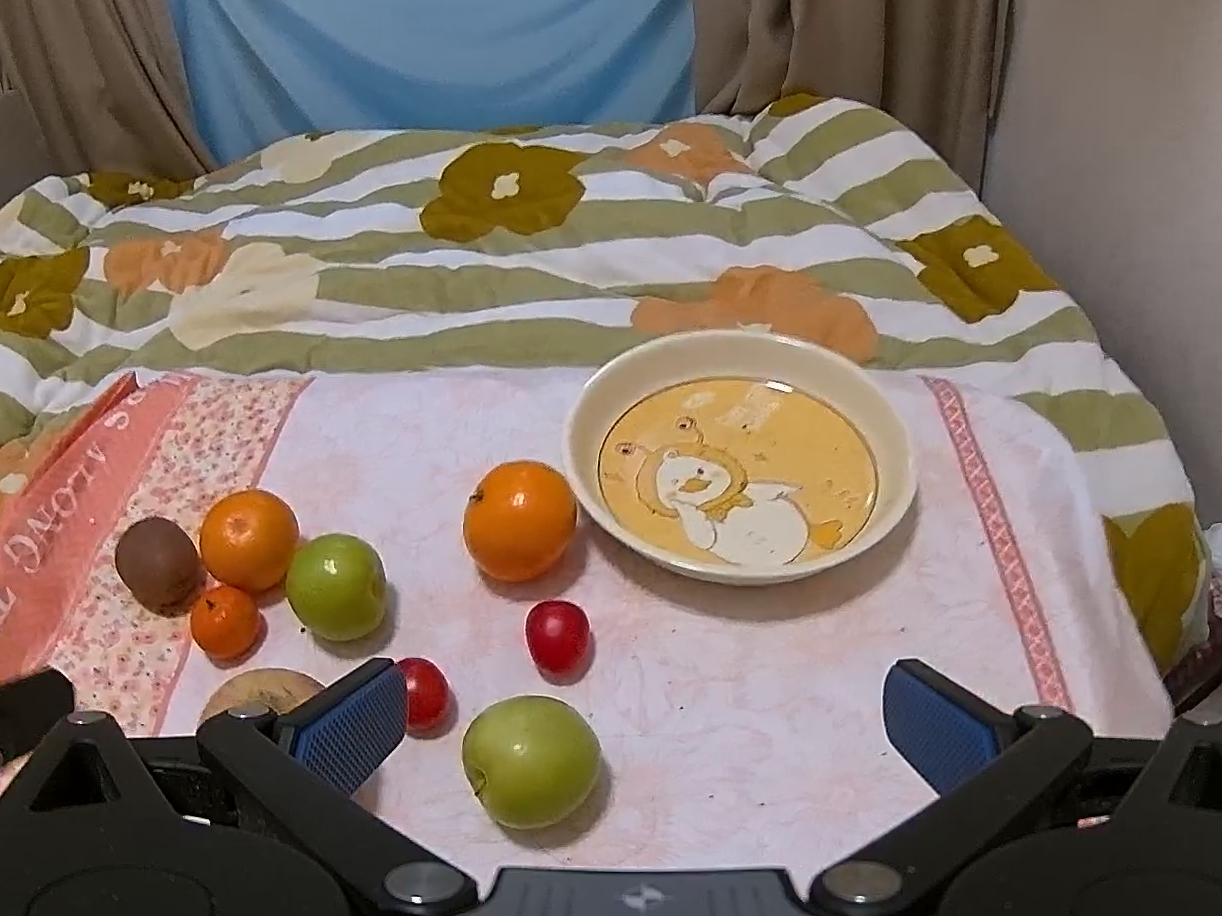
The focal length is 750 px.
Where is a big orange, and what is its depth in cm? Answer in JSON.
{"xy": [520, 520], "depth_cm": 35.5}
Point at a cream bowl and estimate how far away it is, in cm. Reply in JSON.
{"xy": [895, 495], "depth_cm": 38.9}
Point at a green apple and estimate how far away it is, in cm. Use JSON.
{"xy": [532, 760], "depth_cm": 27.1}
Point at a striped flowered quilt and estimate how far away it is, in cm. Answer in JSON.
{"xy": [530, 245], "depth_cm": 96.0}
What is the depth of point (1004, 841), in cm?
6.4
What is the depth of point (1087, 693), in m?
0.320
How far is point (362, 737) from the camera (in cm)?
10.8
